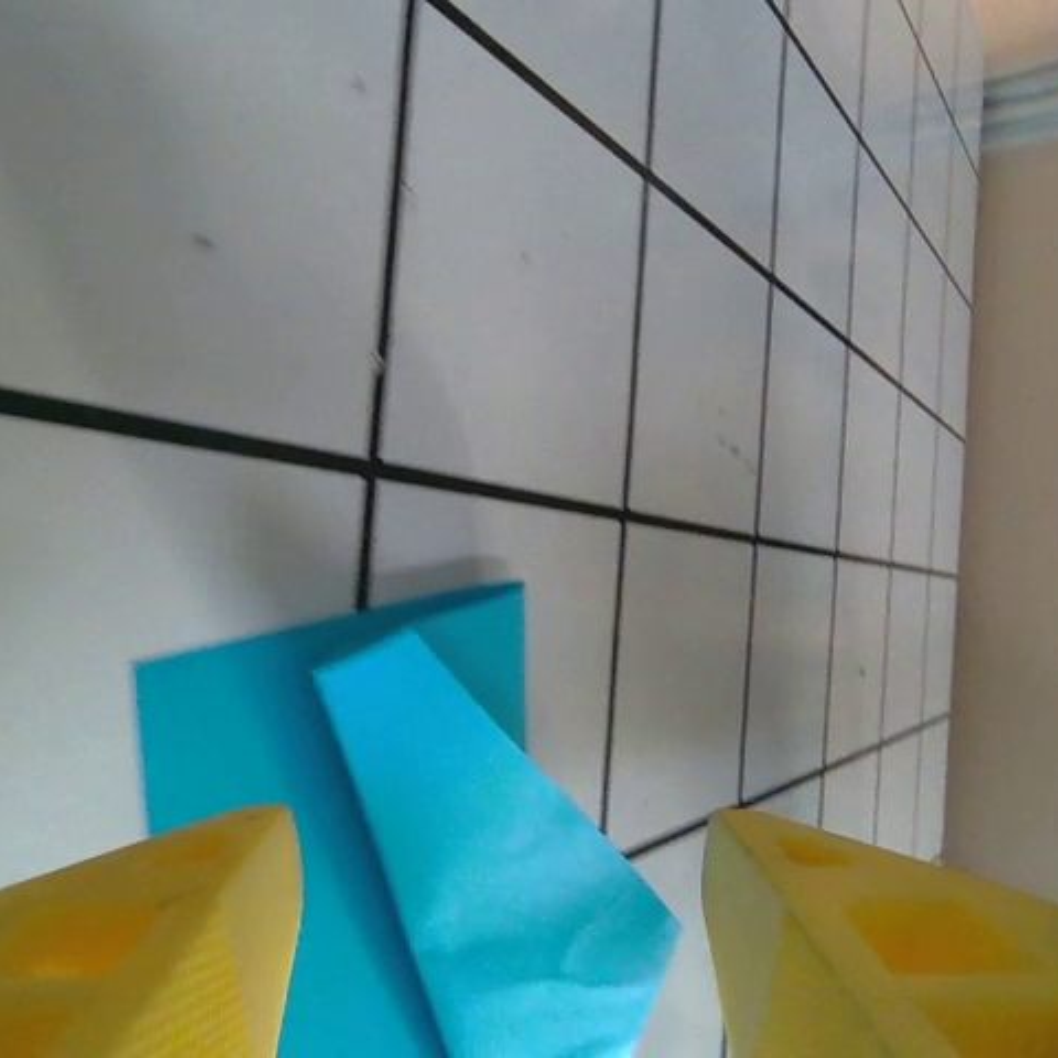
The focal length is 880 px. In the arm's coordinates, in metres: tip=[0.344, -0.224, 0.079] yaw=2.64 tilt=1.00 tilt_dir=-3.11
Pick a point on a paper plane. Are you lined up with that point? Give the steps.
Paper plane: pixel (490, 880)
Spot straight below the gripper: (142, 748)
Gap right in the image ≈ 0.066 m
Gap up in the image ≈ -0.038 m
Image right, in the arm's axes = (cos(yaw), sin(yaw)) = (cos(2.64), sin(2.64)) = (-0.877, 0.481)
Image up, in the arm's axes = (-sin(yaw), cos(yaw)) = (-0.481, -0.877)
Move = gap right · image right + gap up · image up = 0.066 · (-0.877, 0.481) + (-0.038) · (-0.481, -0.877) = (-0.040, 0.065) m
Goal = tip + move = (0.344, -0.224) + (-0.040, 0.065) = (0.304, -0.159) m
Length of the move = √((-0.040)² + 0.065²) = 0.076 m
Lined up (within 0.02 m)? 0.076 ≥ 0.02, so no
